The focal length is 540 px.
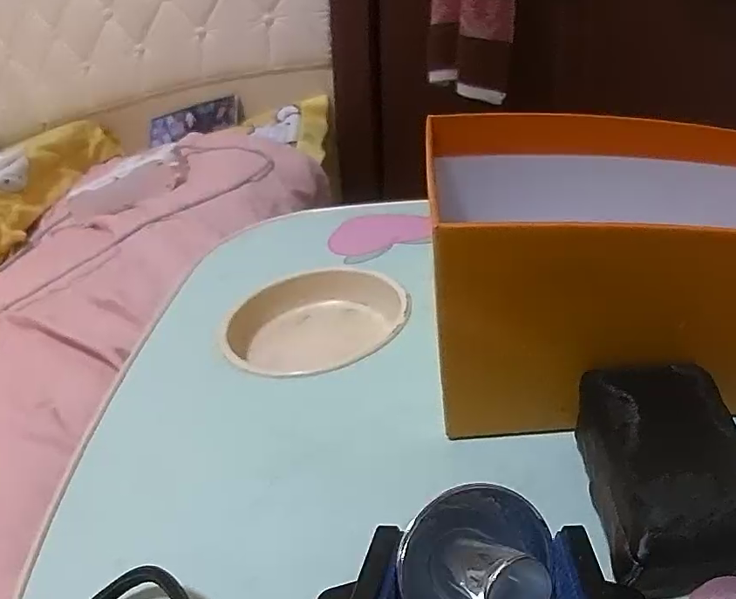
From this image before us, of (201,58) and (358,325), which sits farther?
(201,58)

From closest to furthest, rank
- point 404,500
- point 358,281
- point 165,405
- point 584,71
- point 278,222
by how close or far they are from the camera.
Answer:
point 404,500 < point 165,405 < point 358,281 < point 278,222 < point 584,71

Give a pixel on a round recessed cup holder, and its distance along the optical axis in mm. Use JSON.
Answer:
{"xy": [315, 323], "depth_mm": 236}

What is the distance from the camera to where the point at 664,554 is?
83 millimetres

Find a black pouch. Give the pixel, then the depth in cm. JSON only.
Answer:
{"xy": [671, 474], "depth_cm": 9.5}

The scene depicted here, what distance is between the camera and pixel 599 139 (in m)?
0.212

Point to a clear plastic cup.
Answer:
[471,567]

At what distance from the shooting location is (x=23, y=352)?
1.235 feet

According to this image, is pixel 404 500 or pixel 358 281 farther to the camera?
pixel 358 281

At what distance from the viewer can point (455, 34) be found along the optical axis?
66.0 cm

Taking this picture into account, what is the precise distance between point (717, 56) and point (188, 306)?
87.3 centimetres

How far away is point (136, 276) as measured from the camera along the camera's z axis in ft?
1.435

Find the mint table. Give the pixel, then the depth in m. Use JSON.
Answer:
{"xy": [237, 474], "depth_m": 0.152}

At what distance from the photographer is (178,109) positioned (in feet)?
2.673

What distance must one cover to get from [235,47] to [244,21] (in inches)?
1.73

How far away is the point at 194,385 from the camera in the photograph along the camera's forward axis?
0.635 ft

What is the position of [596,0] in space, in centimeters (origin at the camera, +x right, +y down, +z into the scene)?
(30.9, -47.3, 67.2)

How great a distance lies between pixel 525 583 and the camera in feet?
0.304

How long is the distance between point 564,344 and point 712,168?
0.526 ft

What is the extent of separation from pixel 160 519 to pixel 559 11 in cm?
81.4

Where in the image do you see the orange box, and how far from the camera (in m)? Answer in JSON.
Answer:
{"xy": [716, 327], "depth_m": 0.120}

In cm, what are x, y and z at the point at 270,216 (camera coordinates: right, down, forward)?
(-10.4, -8.9, 55.7)
